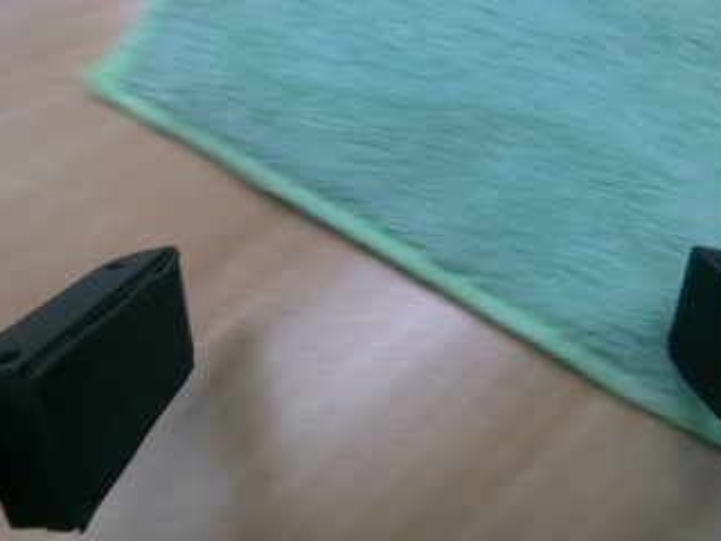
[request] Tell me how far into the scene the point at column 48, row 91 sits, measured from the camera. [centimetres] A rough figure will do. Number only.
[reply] 15
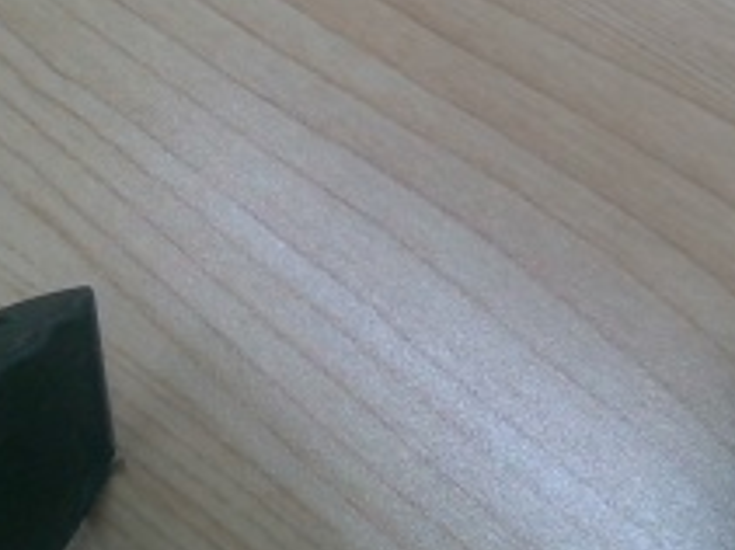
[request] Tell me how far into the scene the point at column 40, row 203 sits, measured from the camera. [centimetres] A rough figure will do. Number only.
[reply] 12
